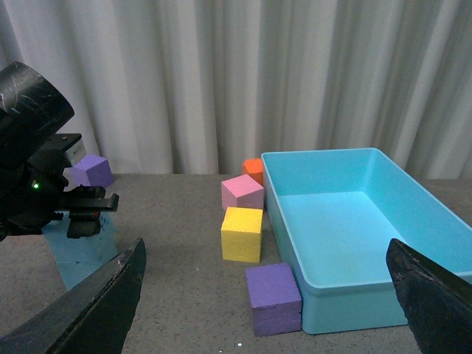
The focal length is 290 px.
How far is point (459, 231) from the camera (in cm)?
38.8
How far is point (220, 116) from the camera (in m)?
0.68
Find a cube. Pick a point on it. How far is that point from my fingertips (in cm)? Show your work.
Where the fingertips would meet: at (259, 246), depth ~ 10.0 cm
Cube: at (274, 294), depth ~ 34.2 cm
Forward = object depth - fingertip depth = 34.2 - 10.0 = 24.2 cm
Right of the fingertips ~ 3.7 cm
Down from the fingertips ~ 11.1 cm
Distance = sqrt(forward**2 + right**2 + down**2) = sqrt(24.2**2 + 3.7**2 + 11.1**2) = 26.9 cm
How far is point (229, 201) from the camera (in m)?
0.55
